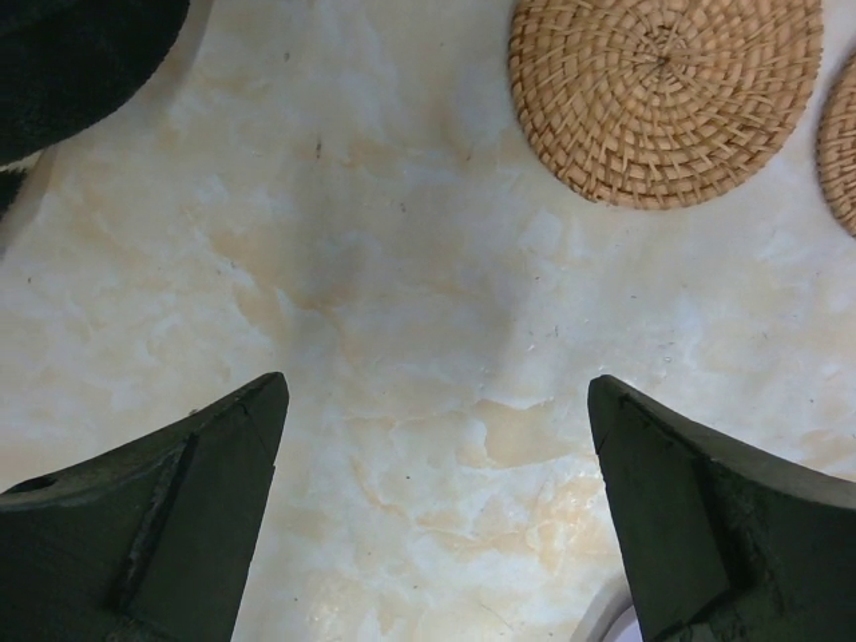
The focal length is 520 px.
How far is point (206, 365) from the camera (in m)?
0.210
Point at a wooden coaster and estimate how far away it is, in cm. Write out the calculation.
Location: (656, 103)
Edge pixels: (515, 104), (804, 104)
Size in pixels = 804 - 515 = 289 px
Actual size ≈ 10.1 cm
Depth = focal length × actual size / size in pixels = 520 × 10.1 / 289 = 18.2 cm
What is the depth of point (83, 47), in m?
0.146
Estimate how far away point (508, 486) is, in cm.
21.4
